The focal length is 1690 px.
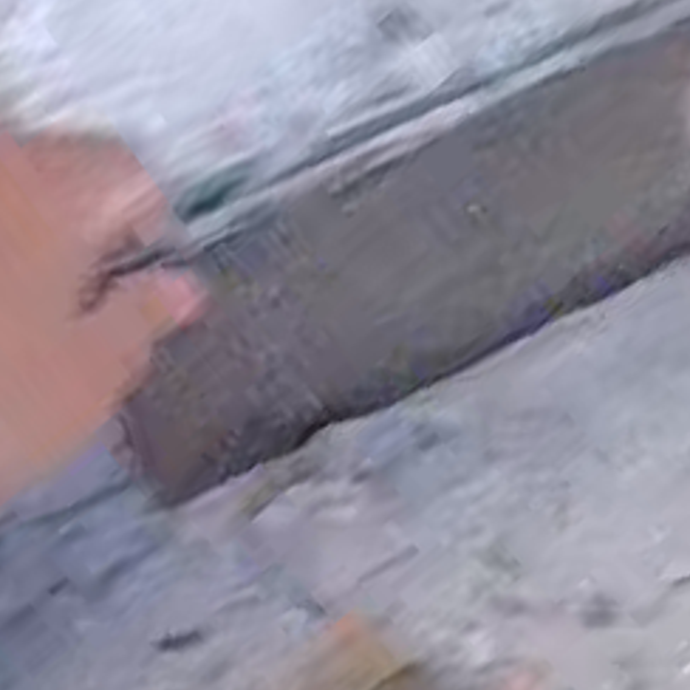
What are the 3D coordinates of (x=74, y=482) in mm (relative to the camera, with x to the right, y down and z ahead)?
(-92, 46, 567)

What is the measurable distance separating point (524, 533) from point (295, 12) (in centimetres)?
20.8

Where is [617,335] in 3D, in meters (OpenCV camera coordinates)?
(0.096, -0.003, 0.601)

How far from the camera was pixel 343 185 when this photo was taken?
44.6 cm

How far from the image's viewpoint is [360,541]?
56.7 cm

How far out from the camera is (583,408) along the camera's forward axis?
59.4 cm

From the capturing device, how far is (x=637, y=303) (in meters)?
0.605

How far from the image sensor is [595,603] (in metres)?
0.568

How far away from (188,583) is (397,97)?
199 mm

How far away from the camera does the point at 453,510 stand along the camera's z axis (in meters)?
0.574

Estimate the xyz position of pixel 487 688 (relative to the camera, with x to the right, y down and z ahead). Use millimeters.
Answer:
(47, 114, 553)

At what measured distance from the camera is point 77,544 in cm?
56.3

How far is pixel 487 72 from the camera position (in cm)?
44.8

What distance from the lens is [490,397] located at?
590 millimetres
